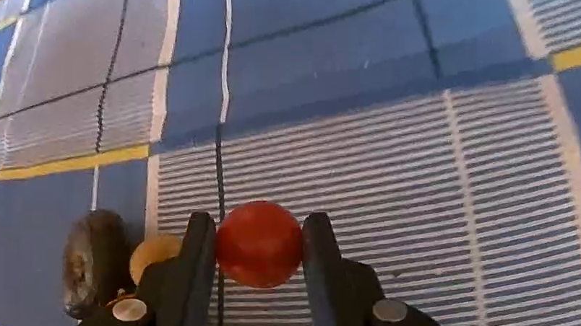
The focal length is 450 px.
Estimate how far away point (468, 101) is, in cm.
14.8
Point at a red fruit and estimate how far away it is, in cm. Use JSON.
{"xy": [257, 239], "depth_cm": 10.6}
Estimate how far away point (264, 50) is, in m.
0.20
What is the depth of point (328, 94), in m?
0.18
